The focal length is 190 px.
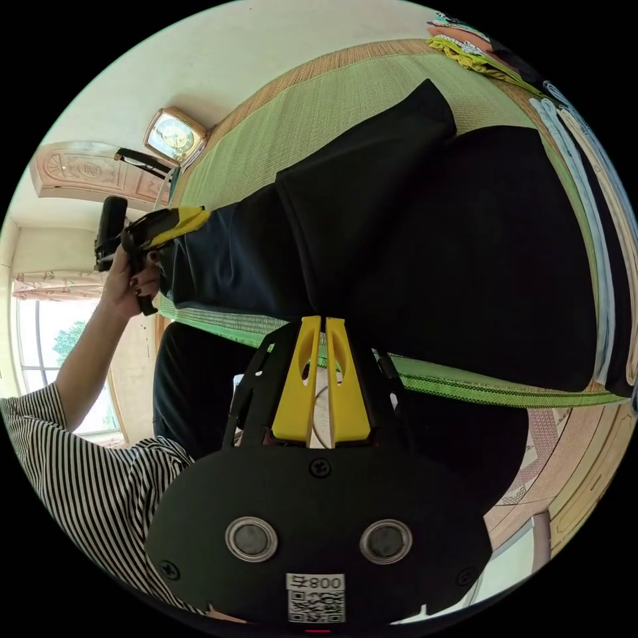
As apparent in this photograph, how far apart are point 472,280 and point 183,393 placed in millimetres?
549

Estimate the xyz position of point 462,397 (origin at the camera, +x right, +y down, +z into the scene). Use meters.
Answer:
(0.132, 0.067, 0.139)

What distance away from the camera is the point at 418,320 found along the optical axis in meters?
0.16

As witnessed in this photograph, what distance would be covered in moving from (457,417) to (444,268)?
0.14 meters

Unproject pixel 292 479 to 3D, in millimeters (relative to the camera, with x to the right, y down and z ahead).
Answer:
(-8, 43, 42)

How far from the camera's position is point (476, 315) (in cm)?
12.9

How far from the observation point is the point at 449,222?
13.5 cm

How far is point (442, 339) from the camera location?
147 mm

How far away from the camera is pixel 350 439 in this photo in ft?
0.20

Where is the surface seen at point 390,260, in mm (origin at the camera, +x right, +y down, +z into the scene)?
(65, -62, 165)

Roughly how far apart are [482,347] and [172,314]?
71.1 cm

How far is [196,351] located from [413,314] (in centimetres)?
49.0

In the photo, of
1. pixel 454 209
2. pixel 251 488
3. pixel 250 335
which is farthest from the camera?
pixel 250 335

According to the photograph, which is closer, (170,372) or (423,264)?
(423,264)

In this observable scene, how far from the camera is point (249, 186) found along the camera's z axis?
31.8 cm

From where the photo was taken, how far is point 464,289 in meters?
0.13

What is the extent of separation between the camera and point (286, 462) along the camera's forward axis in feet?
0.15

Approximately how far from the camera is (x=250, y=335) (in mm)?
285

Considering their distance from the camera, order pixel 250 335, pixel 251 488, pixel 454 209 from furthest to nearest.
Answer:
pixel 250 335, pixel 454 209, pixel 251 488

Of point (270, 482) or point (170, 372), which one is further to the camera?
point (170, 372)

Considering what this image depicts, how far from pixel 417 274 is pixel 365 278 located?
0.05 meters

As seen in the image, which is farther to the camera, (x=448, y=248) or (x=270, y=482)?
(x=448, y=248)
